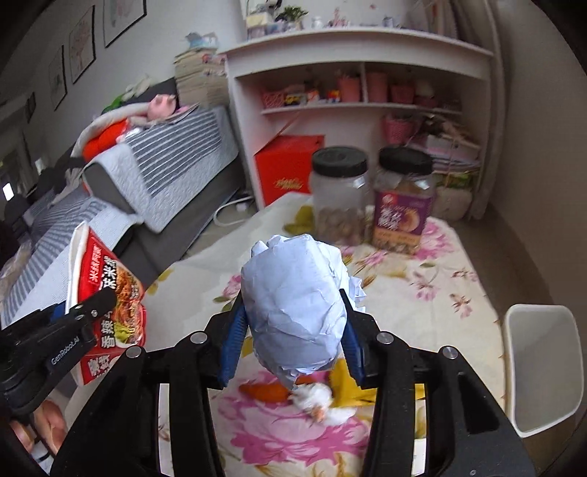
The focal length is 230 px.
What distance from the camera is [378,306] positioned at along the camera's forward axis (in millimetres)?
296

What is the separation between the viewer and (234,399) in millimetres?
215

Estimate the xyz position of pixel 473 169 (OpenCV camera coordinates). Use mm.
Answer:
(717, -280, 661)

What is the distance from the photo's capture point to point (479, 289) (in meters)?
0.28

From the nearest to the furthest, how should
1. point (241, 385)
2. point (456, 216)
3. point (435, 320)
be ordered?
point (241, 385)
point (435, 320)
point (456, 216)

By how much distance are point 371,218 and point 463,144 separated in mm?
680

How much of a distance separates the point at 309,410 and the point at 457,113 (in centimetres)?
117.9

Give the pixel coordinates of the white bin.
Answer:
(542, 371)

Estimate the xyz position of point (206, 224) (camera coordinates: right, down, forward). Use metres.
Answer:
(-0.400, -0.066, 0.970)

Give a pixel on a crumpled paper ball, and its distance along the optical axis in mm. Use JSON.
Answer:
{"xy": [293, 304], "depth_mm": 89}

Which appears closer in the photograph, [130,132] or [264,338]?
[264,338]

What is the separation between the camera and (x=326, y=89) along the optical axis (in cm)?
90.3

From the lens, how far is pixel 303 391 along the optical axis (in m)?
0.19

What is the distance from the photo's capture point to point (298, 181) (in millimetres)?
928

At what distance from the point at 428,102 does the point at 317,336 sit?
1.07 m

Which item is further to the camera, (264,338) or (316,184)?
(316,184)

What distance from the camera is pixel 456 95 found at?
699 millimetres

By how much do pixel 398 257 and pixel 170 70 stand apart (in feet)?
4.80

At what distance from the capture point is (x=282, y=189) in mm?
964
